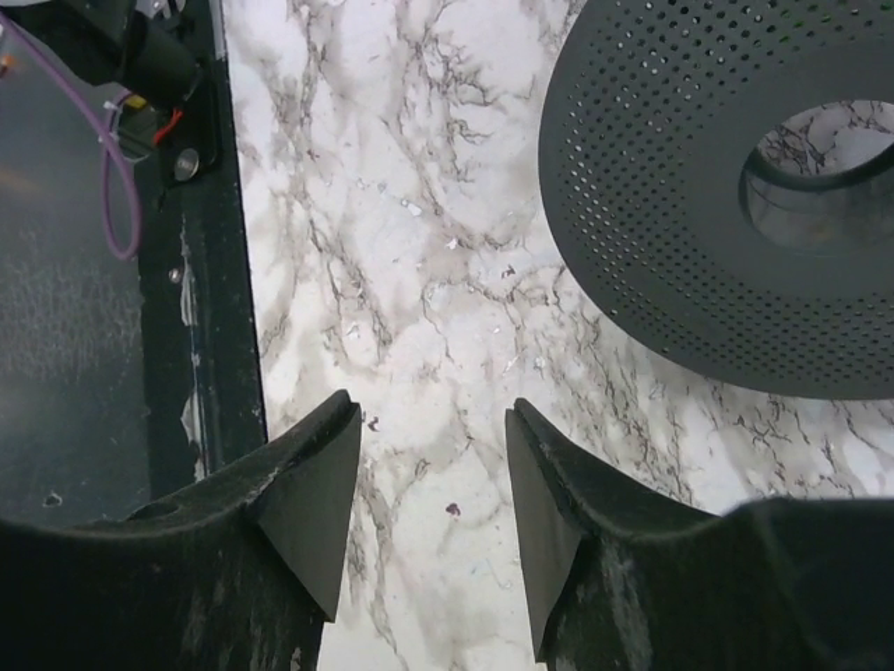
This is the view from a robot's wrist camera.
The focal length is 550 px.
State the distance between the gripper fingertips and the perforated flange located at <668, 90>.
about 12.9 cm

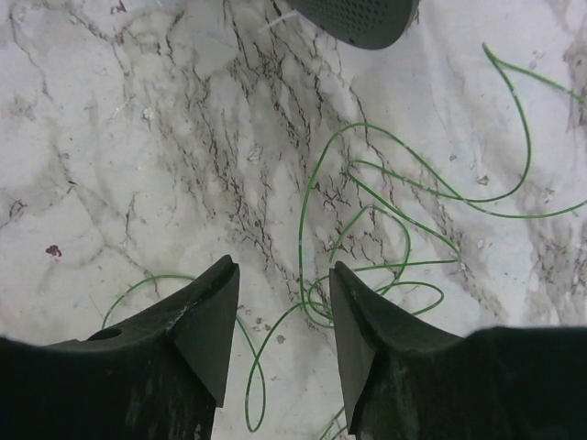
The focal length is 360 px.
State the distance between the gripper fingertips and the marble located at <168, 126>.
about 12.7 cm

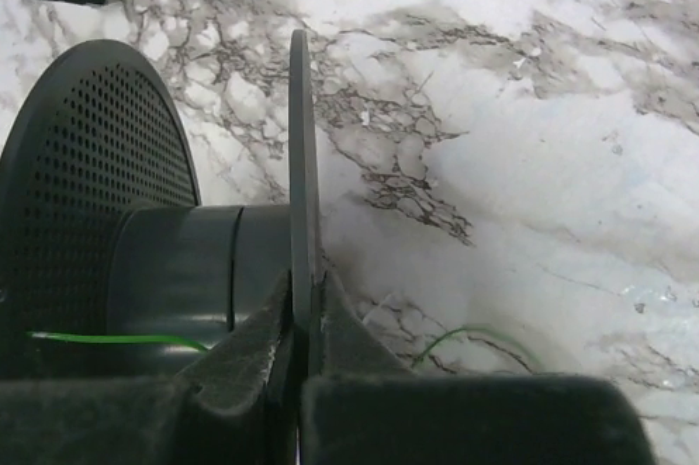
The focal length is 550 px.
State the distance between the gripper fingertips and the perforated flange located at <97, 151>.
about 7.7 cm

